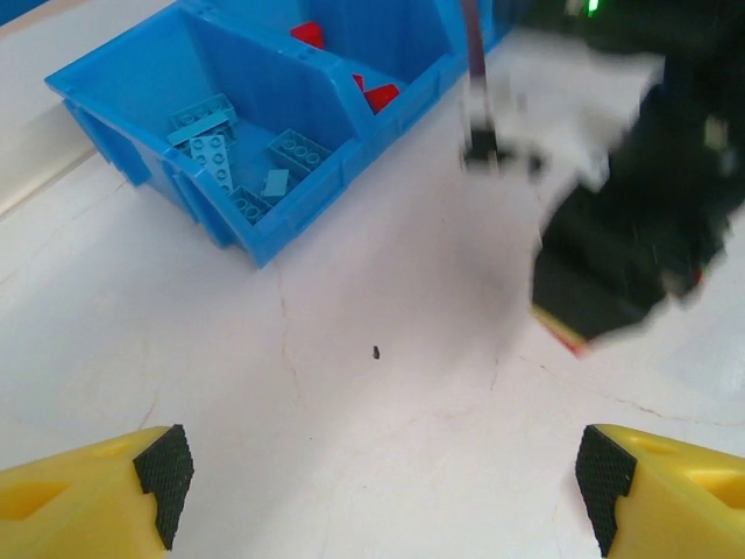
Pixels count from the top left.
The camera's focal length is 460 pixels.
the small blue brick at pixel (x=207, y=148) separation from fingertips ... 40 cm
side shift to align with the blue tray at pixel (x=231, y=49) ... left by 14 cm
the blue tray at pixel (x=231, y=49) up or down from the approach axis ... up
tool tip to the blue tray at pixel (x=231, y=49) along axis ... 41 cm
